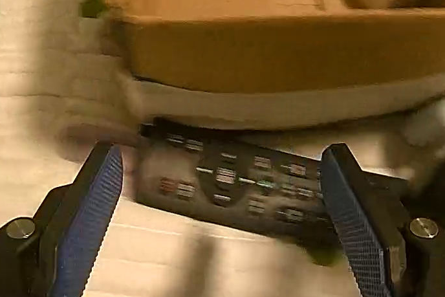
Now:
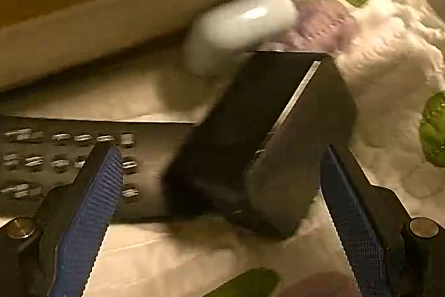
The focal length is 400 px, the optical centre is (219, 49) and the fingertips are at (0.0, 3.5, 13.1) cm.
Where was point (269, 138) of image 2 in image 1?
out of view
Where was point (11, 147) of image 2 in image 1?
[286, 179]
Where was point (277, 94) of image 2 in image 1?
out of view
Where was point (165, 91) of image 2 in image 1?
[386, 150]
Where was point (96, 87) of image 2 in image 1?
[337, 139]
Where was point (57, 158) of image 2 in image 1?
[319, 192]
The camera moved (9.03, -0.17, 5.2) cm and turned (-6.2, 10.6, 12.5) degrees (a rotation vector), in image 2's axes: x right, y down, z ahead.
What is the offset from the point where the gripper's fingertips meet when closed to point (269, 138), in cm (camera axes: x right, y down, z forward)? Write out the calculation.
In image 1: out of view, so can't triangulate
Depth by eye ≈ 12.9 cm
Right of the camera = (x − centre x) × depth / focal length = (269 − 219) × 12.9 / 400 = 1.6 cm
Down from the camera = (y − centre y) × depth / focal length = (138 − 49) × 12.9 / 400 = 2.9 cm
Offset = (right, down, depth) − fingertips = (1.6, 2.9, 12.9) − (0.0, 3.5, 13.1) = (1.6, -0.6, -0.2) cm
If I closed now, would that point be between the fingertips? yes
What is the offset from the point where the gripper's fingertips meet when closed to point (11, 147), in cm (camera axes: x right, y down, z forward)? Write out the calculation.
In image 1: (286, 179)
Lens distortion: too large to triangulate
Depth by eye ≈ 14.1 cm
Right of the camera ≈ -8.3 cm
Down from the camera ≈ 3.9 cm
Offset = (right, down, depth) − fingertips = (-8.3, 3.9, 14.1) − (0.0, 3.5, 13.1) = (-8.3, 0.4, 1.0) cm
If I closed now, would that point be between the fingertips? no
